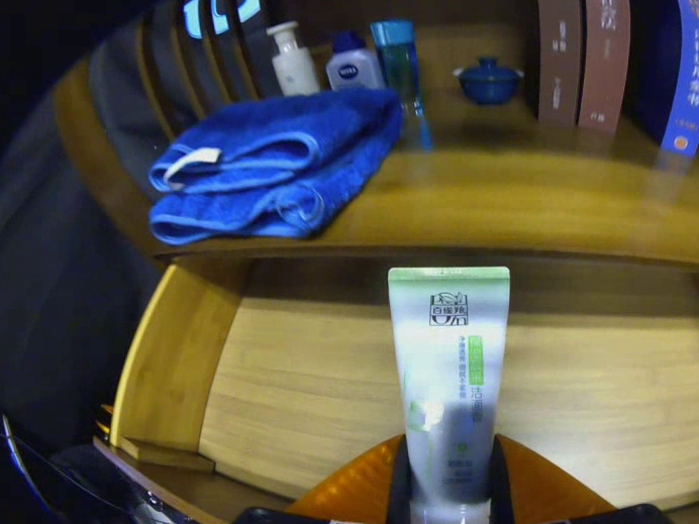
From the lens, the pulled-out wooden drawer located at (285, 379) is about two hundred eighty-two millimetres away.
Of the point at (670, 461) and the blue lidded bowl located at (489, 80), the camera is farther from the blue lidded bowl located at (489, 80).
The wooden countertop located at (546, 206) has a depth from the camera of one hundred sixty-six millimetres.
